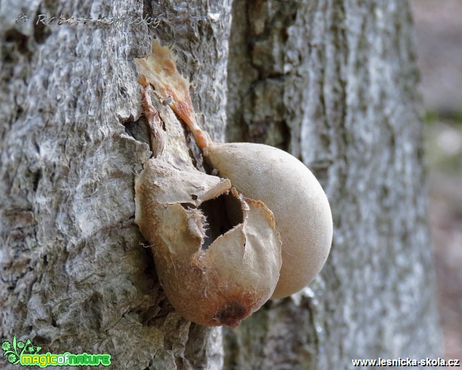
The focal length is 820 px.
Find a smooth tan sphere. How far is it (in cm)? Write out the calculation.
Pixel: (284, 203)
Edges: (243, 143), (320, 270)
Size in pixels = √((320 - 243)² + (270 - 143)²) = 149 px
Real size ≈ 2.9 cm
Depth = focal length × real size / size in pixels = 820 × 2.9 / 149 = 16.0 cm
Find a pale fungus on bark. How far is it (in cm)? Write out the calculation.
Pixel: (226, 213)
Edges: (137, 60), (273, 296)
Size in pixels = √((273 - 137)² + (296 - 60)²) = 272 px
Real size ≈ 5.3 cm
Depth = focal length × real size / size in pixels = 820 × 5.3 / 272 = 16.0 cm
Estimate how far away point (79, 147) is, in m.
0.150
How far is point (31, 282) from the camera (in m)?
0.148
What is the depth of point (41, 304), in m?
0.151
